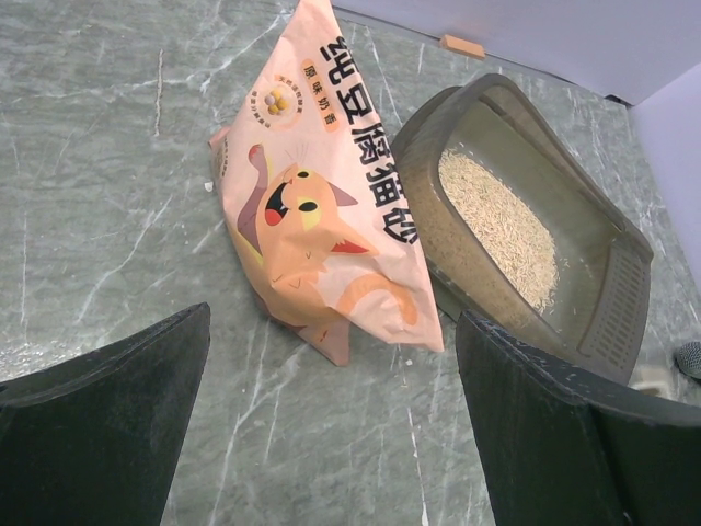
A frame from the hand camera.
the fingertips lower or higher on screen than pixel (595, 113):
lower
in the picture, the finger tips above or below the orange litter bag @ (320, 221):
below
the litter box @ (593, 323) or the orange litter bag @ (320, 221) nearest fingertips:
orange litter bag
